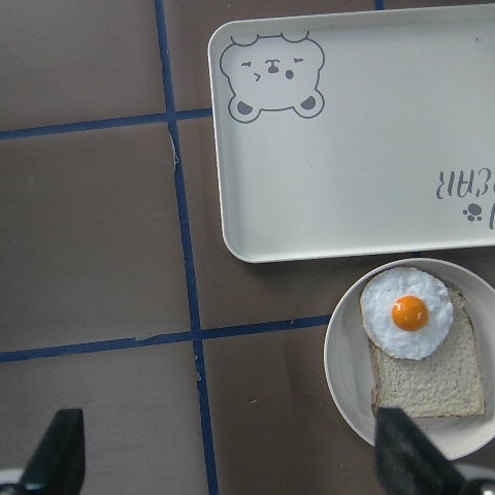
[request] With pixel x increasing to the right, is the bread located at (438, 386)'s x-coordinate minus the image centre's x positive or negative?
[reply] positive
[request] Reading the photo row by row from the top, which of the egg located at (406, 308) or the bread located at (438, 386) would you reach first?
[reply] the egg
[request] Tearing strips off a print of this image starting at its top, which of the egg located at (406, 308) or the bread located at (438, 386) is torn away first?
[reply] the egg
